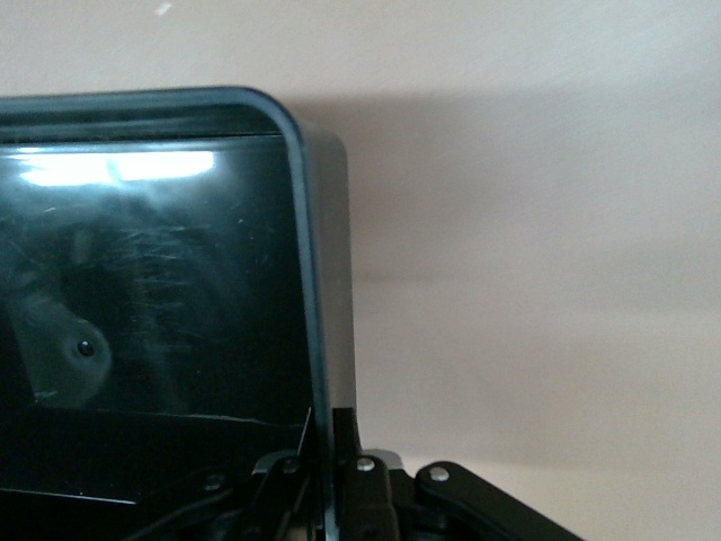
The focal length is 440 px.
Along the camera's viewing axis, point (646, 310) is 25.2 cm out.
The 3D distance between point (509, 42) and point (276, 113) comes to 16.9 cm.
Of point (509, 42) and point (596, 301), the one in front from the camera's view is point (509, 42).
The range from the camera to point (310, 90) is 23.5 cm.
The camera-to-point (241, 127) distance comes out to 14.8 cm.
